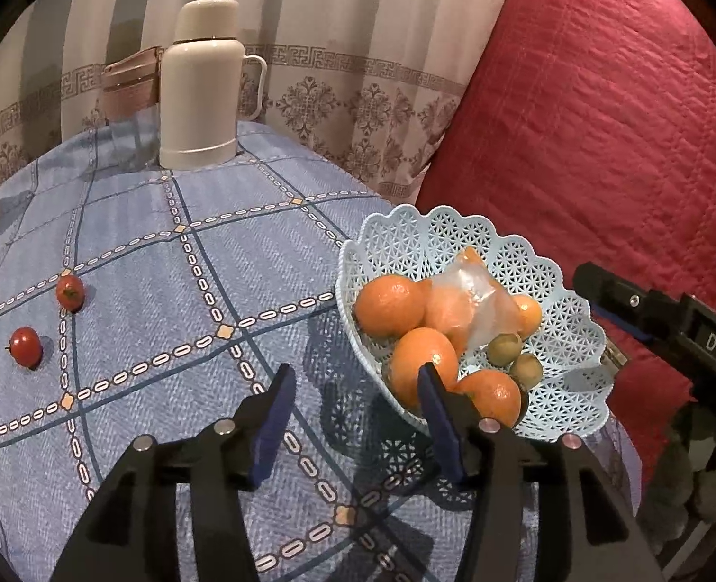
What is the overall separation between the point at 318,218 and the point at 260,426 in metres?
0.24

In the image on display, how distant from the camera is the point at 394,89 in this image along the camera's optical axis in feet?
2.15

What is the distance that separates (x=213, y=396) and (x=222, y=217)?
0.588ft

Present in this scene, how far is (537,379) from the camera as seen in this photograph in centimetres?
17.5

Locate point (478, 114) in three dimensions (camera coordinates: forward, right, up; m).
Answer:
(0.850, 0.436, 0.638)

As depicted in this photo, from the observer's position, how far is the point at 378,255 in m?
0.21

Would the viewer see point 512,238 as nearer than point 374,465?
No

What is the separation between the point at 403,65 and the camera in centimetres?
62.2

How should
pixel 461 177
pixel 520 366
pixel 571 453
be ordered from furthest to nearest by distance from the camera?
pixel 461 177 > pixel 520 366 > pixel 571 453

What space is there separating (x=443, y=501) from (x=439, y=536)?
0.84 inches

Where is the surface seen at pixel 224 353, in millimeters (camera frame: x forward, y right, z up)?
(161, -81, -38)

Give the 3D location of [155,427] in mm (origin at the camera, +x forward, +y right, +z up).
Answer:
(117, -110, -74)

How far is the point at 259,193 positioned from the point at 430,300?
0.23 metres

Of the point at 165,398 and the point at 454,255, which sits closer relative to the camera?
the point at 165,398

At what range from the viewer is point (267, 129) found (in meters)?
0.49

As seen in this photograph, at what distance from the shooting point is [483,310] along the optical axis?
0.17 meters

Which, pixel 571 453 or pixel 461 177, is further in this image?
pixel 461 177

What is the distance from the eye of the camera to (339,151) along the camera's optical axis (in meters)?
0.75

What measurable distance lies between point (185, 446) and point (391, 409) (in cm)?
12.1

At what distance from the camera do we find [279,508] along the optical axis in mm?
107

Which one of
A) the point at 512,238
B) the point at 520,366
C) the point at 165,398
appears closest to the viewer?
the point at 165,398

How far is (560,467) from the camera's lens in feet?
0.17
